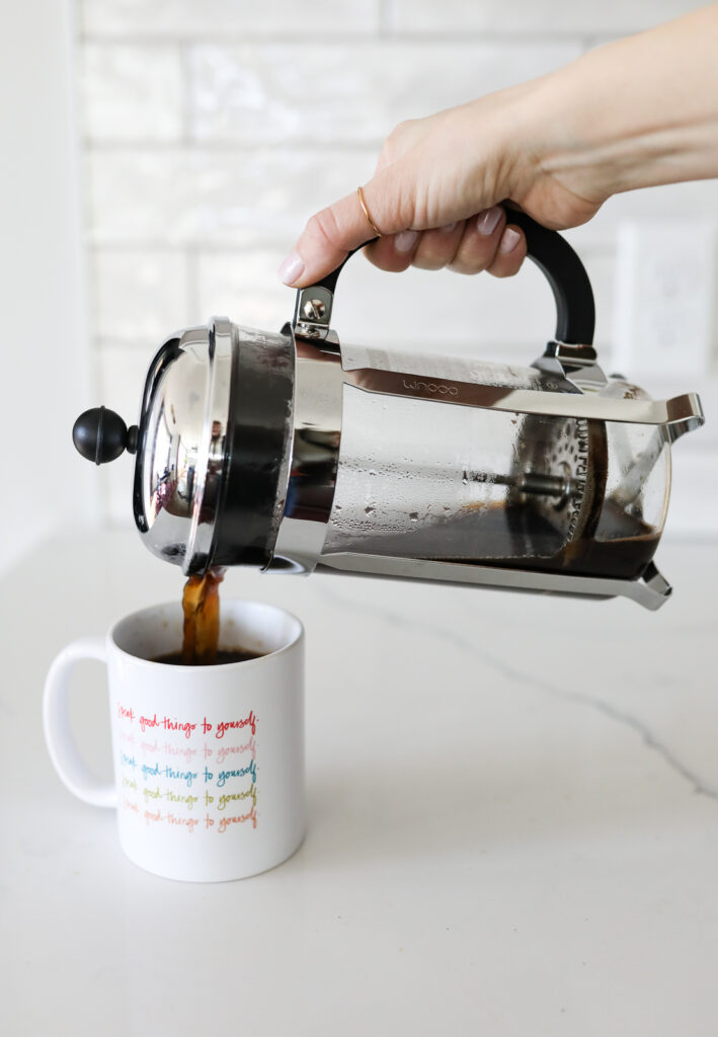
Prompt: Is the french press's width under 0.4 metres?
A. No
B. Yes
Response: B

Prompt: Report the point-to-point distance between the white ceramic mug seen at 195,741 and the metal lid seen at 184,444.
A. 0.079 metres
B. 0.128 metres
Response: B

Prompt: From this vantage point, how far off is the french press?
A. 1.174 metres
B. 0.293 metres
C. 0.587 metres
D. 0.147 metres
Response: C

